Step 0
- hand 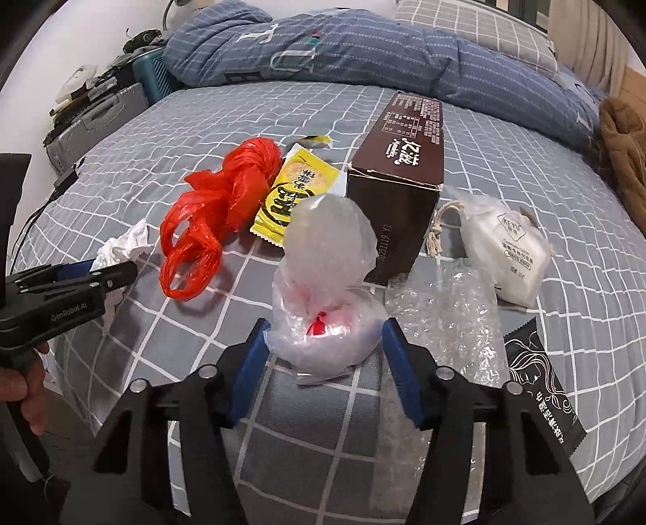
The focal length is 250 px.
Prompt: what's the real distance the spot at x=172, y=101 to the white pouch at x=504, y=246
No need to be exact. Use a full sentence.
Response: The direct distance between the spot at x=172, y=101 and the white pouch at x=504, y=246 works out to 102 centimetres.

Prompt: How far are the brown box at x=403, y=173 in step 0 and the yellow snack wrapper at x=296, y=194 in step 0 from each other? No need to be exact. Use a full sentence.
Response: The vector from the brown box at x=403, y=173 in step 0 to the yellow snack wrapper at x=296, y=194 in step 0 has a length of 11 centimetres.

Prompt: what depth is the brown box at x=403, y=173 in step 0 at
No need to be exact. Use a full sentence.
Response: From where the picture was taken, the brown box at x=403, y=173 in step 0 is about 10 centimetres away.

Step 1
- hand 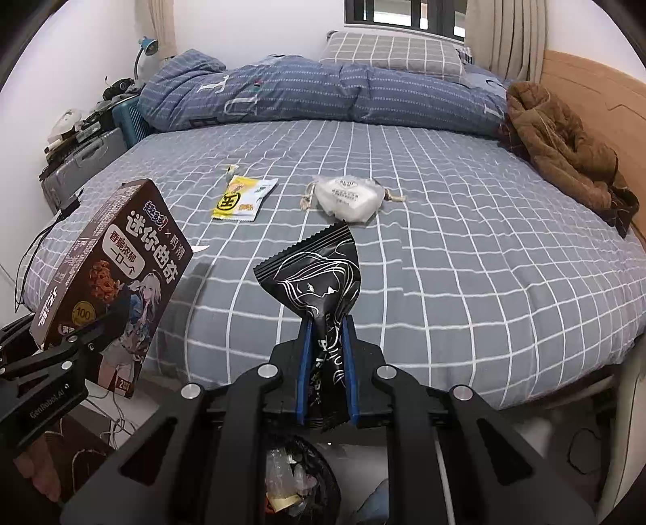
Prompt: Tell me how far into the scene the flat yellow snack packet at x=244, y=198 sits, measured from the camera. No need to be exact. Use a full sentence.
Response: The distance between the lens and the flat yellow snack packet at x=244, y=198 is 36 centimetres.

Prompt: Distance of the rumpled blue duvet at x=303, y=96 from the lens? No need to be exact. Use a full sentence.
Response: From the lens, the rumpled blue duvet at x=303, y=96 is about 71 centimetres away.

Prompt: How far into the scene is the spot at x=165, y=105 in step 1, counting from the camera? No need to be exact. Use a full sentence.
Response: The distance between the camera and the spot at x=165, y=105 in step 1 comes out to 77 centimetres.

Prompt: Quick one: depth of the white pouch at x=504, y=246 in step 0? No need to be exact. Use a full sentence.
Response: The white pouch at x=504, y=246 in step 0 appears at a camera distance of 14 centimetres.

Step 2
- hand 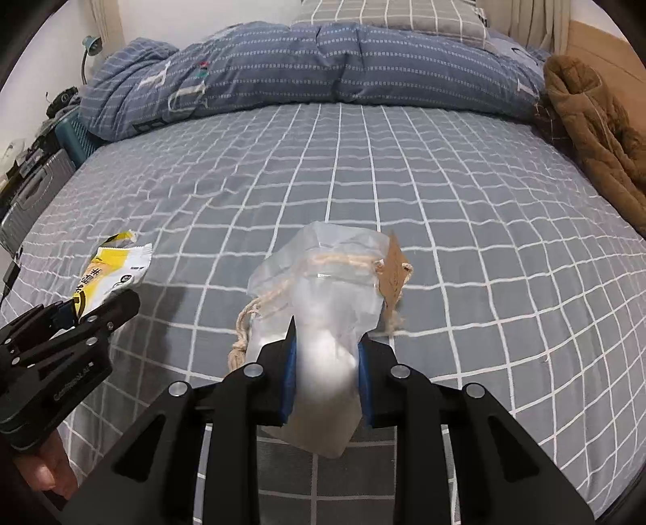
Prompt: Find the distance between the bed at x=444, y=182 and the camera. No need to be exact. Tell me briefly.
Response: The bed at x=444, y=182 is at a depth of 28 centimetres.

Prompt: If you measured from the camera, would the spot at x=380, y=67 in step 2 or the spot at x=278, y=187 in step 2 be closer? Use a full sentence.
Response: Of the spot at x=380, y=67 in step 2 and the spot at x=278, y=187 in step 2, nearest the camera position is the spot at x=278, y=187 in step 2.

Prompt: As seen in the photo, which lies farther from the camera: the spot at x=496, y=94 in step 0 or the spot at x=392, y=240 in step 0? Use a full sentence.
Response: Of the spot at x=496, y=94 in step 0 and the spot at x=392, y=240 in step 0, the one sitting further away is the spot at x=496, y=94 in step 0.

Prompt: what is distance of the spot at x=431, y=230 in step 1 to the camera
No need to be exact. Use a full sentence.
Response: The spot at x=431, y=230 in step 1 is at a depth of 32 centimetres.

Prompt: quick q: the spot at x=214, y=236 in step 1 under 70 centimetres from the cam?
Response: Yes.

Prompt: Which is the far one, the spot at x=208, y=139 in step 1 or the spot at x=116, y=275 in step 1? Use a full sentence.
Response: Seen from the camera, of the spot at x=208, y=139 in step 1 and the spot at x=116, y=275 in step 1 the further one is the spot at x=208, y=139 in step 1.

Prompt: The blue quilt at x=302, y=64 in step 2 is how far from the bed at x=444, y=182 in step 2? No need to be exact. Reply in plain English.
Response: Straight-line distance, the bed at x=444, y=182 in step 2 to the blue quilt at x=302, y=64 in step 2: 43 centimetres.

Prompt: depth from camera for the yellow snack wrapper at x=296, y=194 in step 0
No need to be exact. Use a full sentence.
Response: The distance between the lens and the yellow snack wrapper at x=296, y=194 in step 0 is 19 centimetres.

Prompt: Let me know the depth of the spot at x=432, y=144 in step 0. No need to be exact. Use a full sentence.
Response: In camera coordinates, the spot at x=432, y=144 in step 0 has a depth of 12 centimetres.

